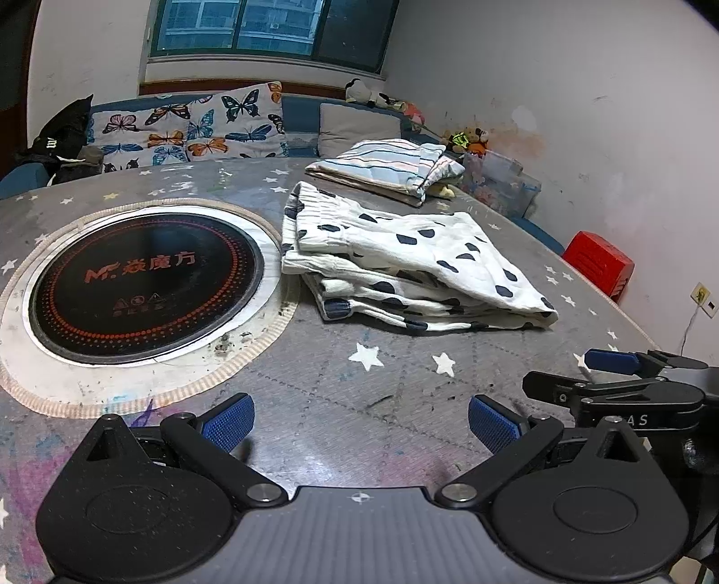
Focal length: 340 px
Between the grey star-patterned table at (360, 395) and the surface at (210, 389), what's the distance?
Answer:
roughly 9.3 centimetres
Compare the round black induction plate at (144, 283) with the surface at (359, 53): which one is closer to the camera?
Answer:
The round black induction plate at (144, 283), by the look of it.
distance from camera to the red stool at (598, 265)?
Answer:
Around 119.5 centimetres.
